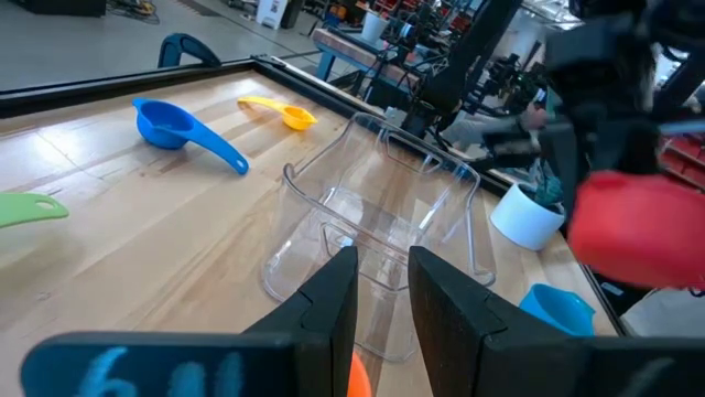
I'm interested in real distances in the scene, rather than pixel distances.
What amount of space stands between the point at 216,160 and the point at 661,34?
431 millimetres

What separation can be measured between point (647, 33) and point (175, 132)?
426mm

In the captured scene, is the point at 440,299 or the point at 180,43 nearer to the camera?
the point at 440,299

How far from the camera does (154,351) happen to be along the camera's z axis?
0.04 meters

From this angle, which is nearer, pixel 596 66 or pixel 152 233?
pixel 596 66

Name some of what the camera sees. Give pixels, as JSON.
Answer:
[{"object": "basket", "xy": [380, 238]}]

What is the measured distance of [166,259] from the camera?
28.2 cm

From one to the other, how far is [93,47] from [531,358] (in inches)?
132.27

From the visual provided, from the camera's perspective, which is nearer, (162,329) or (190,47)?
(162,329)

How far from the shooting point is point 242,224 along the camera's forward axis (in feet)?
1.16

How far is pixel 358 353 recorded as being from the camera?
0.28 meters

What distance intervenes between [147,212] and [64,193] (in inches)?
2.48

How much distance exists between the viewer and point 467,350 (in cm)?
6.5

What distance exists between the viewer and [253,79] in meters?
0.71

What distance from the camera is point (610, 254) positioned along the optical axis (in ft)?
0.67

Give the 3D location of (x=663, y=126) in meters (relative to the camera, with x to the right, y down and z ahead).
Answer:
(0.216, -0.053, 0.247)

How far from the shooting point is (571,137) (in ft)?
0.89

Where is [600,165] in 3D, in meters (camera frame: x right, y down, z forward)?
(0.177, -0.026, 0.255)
